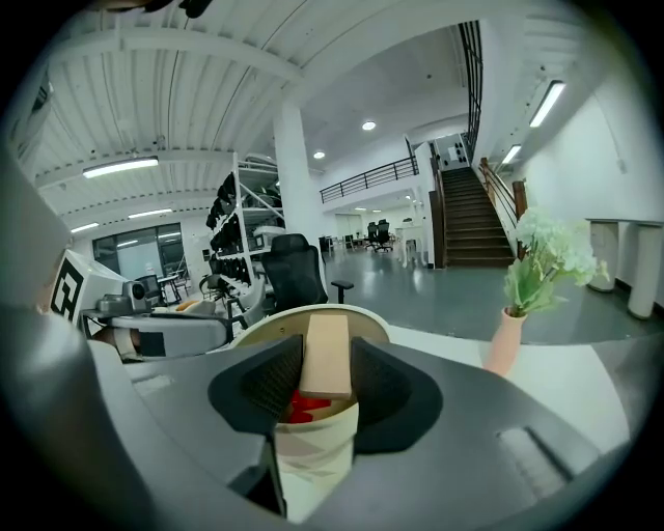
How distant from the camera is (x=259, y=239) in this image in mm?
1539

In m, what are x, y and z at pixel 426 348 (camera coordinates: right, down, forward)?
(0.226, 0.205, 0.302)

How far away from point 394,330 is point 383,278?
2.170 metres

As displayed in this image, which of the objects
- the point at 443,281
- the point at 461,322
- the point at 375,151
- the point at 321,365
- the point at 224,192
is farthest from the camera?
the point at 375,151

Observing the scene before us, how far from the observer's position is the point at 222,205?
5.553ft

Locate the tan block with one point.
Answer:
[327,358]

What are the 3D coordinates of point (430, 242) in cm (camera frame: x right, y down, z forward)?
(164.5, -30.5, 230.5)

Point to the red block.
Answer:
(299, 408)

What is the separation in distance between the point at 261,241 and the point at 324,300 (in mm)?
858

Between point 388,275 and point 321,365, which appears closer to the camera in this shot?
point 321,365

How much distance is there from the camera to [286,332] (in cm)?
21.8

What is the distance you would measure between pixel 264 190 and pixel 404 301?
6.351 feet

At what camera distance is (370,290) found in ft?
6.856

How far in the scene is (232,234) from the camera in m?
1.414

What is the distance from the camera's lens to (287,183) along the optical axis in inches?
55.76

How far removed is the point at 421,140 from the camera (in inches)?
164.87

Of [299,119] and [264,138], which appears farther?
[264,138]

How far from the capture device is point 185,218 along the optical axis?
361.6 centimetres

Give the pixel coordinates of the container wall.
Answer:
(311, 446)

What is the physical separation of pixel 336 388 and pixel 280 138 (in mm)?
1946
